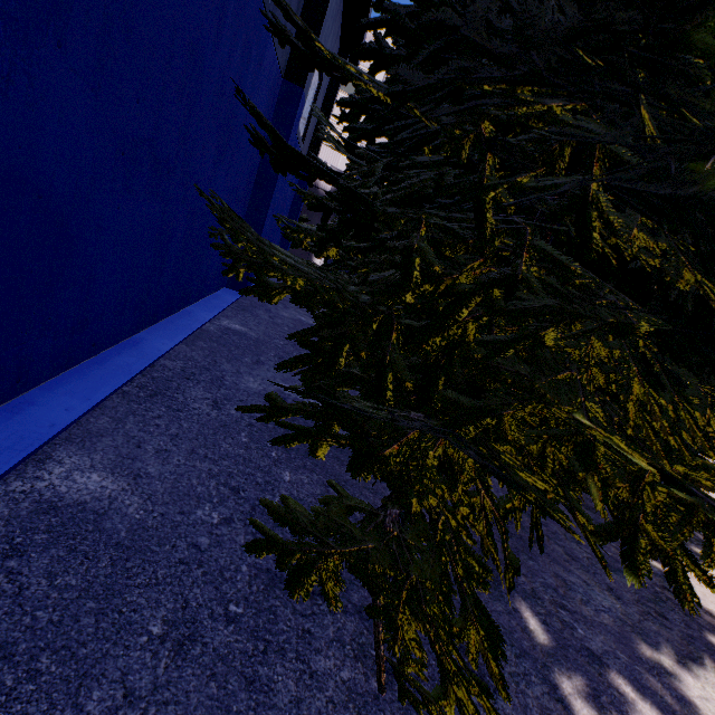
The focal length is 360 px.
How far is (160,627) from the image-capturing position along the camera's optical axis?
1927mm

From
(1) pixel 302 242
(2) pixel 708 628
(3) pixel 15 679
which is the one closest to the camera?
(3) pixel 15 679

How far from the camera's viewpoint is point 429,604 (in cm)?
191

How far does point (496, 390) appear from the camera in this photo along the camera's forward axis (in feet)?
9.18

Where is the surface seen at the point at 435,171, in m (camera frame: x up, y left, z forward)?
(1.62, -0.68, 3.12)

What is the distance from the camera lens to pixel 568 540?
4285 mm

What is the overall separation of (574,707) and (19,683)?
316 centimetres

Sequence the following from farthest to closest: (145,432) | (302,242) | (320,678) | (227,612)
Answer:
1. (302,242)
2. (145,432)
3. (227,612)
4. (320,678)

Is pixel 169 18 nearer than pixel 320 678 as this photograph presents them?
No

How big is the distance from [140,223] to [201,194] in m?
1.84

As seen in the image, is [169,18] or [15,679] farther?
[169,18]

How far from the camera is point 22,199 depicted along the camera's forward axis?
7.95ft

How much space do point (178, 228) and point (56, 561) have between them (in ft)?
14.5

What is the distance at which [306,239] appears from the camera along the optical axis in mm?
6527

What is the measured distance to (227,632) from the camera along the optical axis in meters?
2.02

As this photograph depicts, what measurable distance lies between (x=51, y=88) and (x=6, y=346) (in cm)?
185

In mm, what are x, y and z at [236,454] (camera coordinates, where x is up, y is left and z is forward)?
(-940, 1179, 3479)

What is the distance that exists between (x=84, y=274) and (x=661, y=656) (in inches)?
245

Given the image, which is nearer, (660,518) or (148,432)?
(660,518)

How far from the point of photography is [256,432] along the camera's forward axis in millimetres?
3934

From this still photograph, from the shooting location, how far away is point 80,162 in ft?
9.32

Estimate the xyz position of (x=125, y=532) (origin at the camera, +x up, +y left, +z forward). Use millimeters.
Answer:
(-1145, 1519, 2342)

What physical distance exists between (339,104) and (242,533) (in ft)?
13.8
